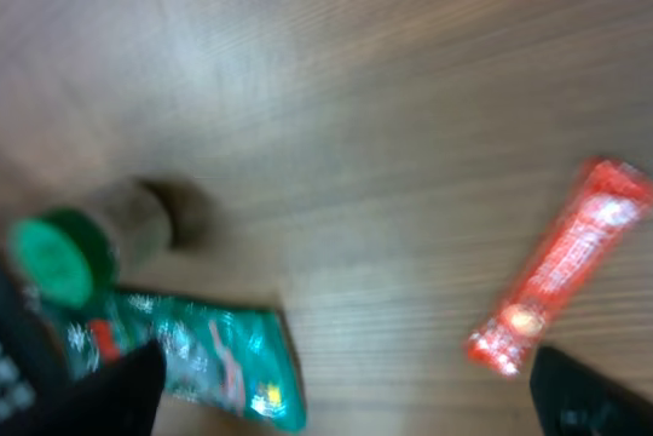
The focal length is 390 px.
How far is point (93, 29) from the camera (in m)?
0.28
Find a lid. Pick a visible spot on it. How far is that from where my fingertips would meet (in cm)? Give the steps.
Where the fingertips would meet: at (347, 360), depth ≈ 9.5 cm
Lid: at (59, 247), depth ≈ 26.2 cm
Forward = object depth - fingertip depth = 26.2 - 9.5 = 16.7 cm
Right of the fingertips ≈ -19.4 cm
Down from the fingertips ≈ -1.4 cm
Distance = sqrt(forward^2 + right^2 + down^2) = sqrt(16.7^2 + (-19.4)^2 + (-1.4)^2) = 25.6 cm
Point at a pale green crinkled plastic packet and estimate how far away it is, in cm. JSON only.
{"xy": [229, 362], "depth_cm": 36.4}
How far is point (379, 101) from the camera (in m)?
0.24
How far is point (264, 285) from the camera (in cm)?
33.0
